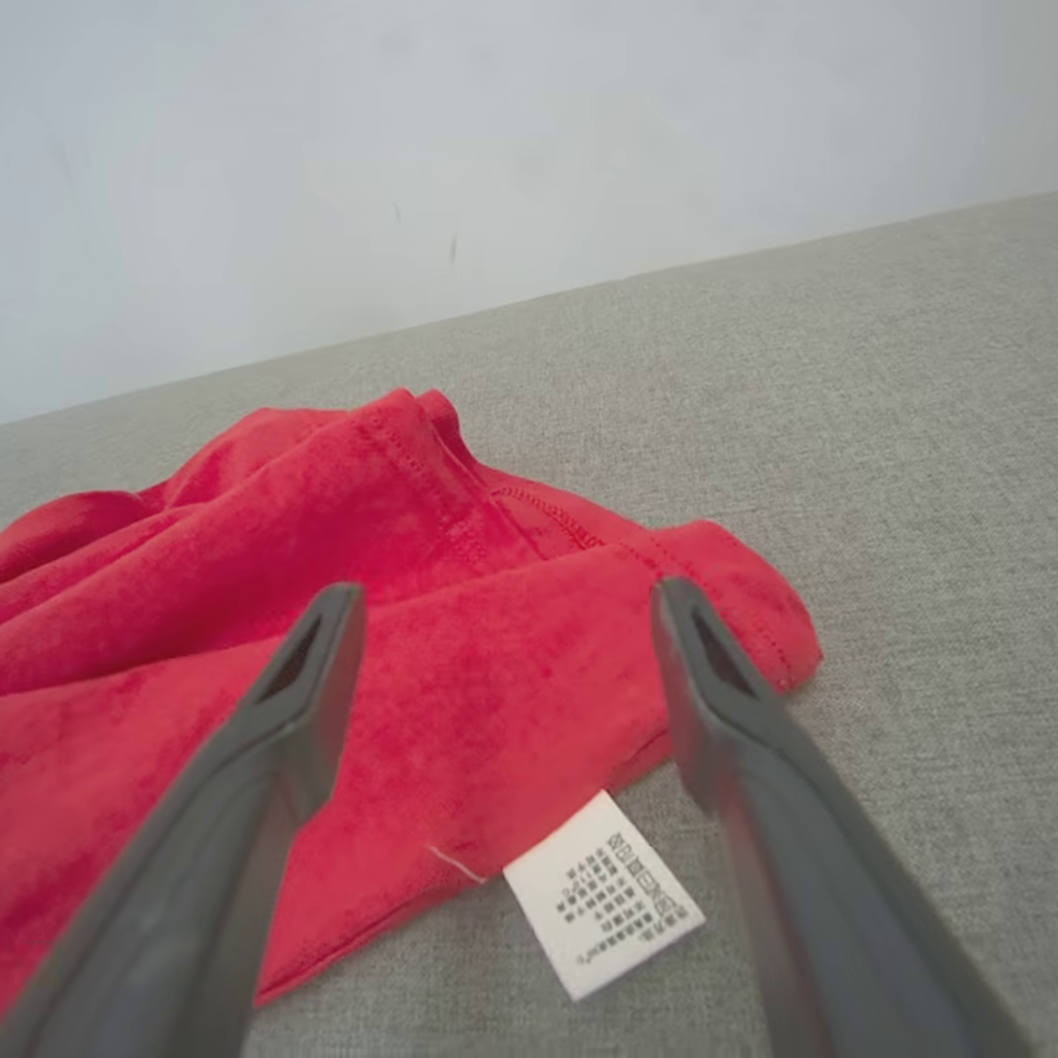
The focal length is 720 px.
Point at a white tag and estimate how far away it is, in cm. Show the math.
Pixel: (600, 894)
Opposite edges: (546, 837), (642, 962)
Size in pixels = √((642 − 546)² + (962 − 837)²) = 158 px
Physical size ≈ 2.9 cm
Distance from the camera = focal length × physical size / size in pixels = 720 × 2.9 / 158 = 13.2 cm
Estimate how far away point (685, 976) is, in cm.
13.2
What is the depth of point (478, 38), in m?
0.482
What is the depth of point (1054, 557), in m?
0.177
